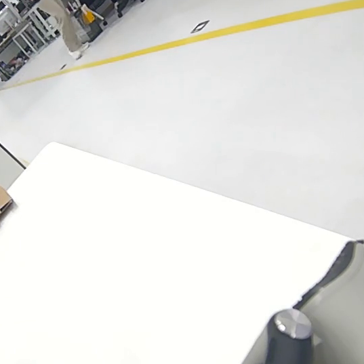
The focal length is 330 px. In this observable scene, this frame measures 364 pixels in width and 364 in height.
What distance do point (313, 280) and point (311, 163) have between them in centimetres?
99.3

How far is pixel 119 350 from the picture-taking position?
0.32 m

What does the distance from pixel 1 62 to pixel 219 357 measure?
518.9 cm

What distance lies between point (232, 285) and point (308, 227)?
0.282 feet

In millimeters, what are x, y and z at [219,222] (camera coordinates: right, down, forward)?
(41, 42, 366)

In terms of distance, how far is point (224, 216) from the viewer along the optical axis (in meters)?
0.37

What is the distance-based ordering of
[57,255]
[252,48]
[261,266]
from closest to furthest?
[261,266]
[57,255]
[252,48]

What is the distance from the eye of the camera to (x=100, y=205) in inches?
20.11

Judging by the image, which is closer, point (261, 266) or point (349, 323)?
point (349, 323)

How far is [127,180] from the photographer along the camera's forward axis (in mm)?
519

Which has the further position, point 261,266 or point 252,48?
point 252,48

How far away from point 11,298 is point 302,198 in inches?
36.79

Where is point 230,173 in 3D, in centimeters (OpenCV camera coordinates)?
(19.5, -4.3, 136.5)

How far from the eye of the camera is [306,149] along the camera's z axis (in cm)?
125.0

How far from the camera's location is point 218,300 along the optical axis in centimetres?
30.2

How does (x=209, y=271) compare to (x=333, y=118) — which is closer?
(x=209, y=271)

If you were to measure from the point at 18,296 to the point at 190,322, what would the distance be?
1.042ft

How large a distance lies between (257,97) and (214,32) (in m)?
0.94

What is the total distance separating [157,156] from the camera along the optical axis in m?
1.72

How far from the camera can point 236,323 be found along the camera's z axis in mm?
278

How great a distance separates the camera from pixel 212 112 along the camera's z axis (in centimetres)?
172.8

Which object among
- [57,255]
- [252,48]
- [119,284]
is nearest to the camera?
[119,284]

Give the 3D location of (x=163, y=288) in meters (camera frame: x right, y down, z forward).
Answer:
(-0.019, 0.112, 0.342)
